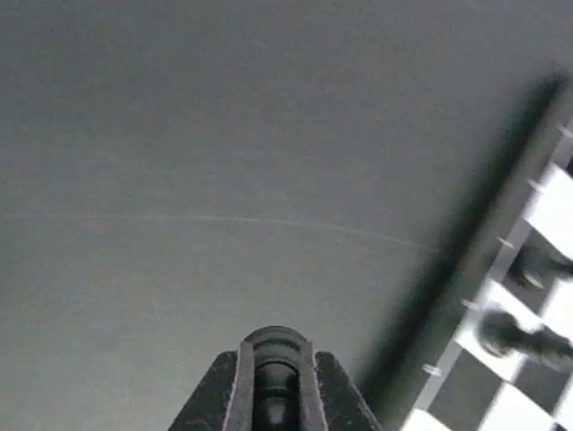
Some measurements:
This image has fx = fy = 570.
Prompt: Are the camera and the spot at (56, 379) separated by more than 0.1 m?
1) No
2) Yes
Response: 2)

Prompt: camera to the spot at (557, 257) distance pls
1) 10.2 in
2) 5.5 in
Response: 1)

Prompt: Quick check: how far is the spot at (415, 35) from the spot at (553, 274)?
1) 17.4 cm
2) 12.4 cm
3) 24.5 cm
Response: 2)

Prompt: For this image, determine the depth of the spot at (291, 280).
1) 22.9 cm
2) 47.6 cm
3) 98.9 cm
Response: 1)

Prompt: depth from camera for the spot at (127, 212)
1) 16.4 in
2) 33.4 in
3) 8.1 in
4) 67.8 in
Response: 3)

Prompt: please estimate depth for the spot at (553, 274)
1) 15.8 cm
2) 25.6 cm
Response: 2)

